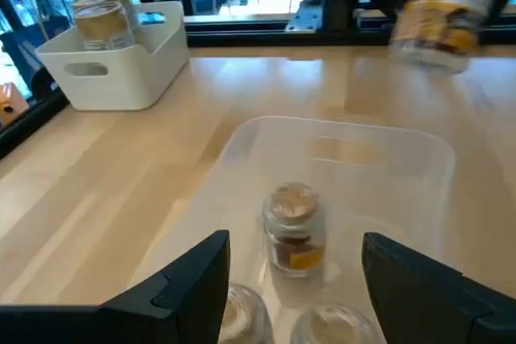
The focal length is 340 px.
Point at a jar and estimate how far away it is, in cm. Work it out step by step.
Pixel: (292, 215)
Edges: (264, 229), (325, 229)
Apparent span = 325 - 264 = 61 px
Actual span ~ 3.8 cm
Distance = focal length * actual span / apparent span = 340 * 3.8 / 61 = 21.2 cm
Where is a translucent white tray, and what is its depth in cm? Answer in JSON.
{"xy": [377, 169], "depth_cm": 30.9}
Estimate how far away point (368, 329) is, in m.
0.149
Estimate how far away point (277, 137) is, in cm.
36.1
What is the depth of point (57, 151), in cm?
38.9
